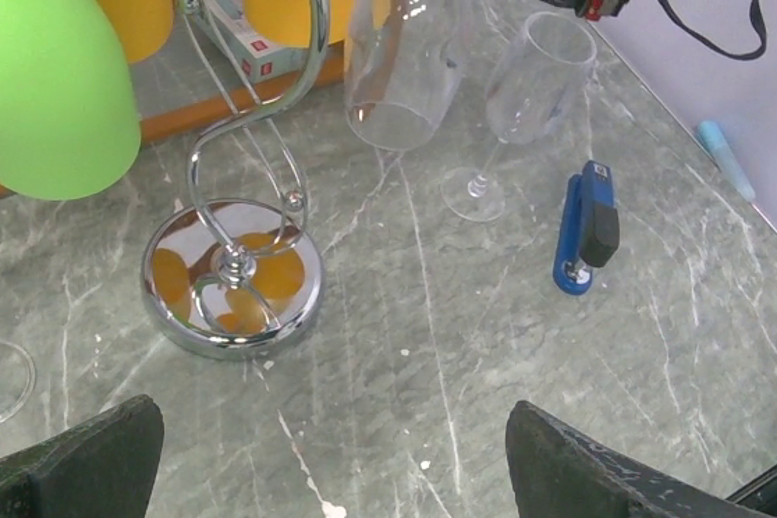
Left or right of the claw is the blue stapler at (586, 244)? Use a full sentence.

Relative to the gripper, the blue stapler at (586, 244) is on the right.

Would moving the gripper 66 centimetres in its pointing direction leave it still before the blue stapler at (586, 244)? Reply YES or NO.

NO

